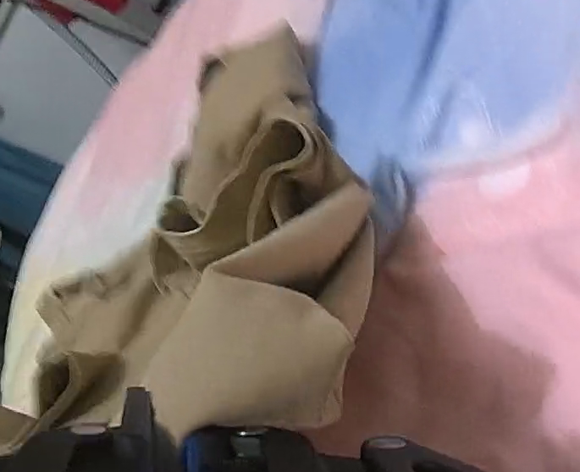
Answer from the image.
The range from the camera to point (x=14, y=97) is 173.5 centimeters.
Comparing point (x=464, y=101) and point (x=89, y=181), the smaller distance from the camera belongs to point (x=464, y=101).
The Euclidean distance from point (x=89, y=181) to point (x=426, y=61) measures 46.4 centimeters.
Of the two, point (x=477, y=204) and point (x=463, y=415), the farther is point (x=477, y=204).
